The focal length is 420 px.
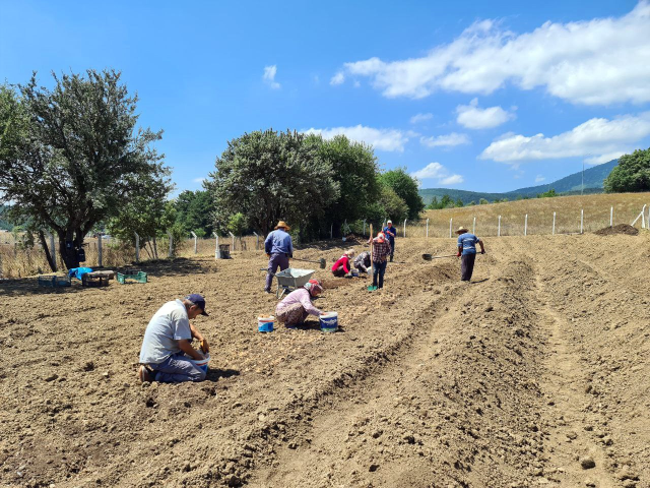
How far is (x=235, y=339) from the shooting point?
23.5 ft

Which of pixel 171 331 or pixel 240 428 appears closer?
pixel 240 428

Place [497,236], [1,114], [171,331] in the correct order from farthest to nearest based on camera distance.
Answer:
[497,236] > [1,114] > [171,331]

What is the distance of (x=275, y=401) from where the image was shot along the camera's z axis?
4699 mm

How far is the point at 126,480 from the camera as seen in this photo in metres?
3.42

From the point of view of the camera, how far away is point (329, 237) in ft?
110

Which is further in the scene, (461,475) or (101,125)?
(101,125)

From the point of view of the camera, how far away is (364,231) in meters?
35.0

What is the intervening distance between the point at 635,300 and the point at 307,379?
21.7ft

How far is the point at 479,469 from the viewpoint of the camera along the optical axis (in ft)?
11.6

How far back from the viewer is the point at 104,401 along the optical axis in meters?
4.84

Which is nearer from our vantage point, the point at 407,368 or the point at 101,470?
the point at 101,470

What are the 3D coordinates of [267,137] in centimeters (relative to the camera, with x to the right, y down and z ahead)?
(-347, -642, 2539)

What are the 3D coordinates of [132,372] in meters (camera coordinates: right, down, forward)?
(-2.61, 1.74, 5.69)

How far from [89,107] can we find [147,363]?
14677mm

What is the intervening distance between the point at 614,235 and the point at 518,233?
1276 centimetres

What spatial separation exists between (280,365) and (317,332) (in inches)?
64.6

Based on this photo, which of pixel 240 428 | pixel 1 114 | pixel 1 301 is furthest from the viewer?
pixel 1 114

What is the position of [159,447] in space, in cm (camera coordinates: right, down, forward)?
(-153, 189, 388)

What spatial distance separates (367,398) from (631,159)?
290ft

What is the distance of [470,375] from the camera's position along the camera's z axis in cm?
523

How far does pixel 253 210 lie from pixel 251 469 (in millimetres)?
22916

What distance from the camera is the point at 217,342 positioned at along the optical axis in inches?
276
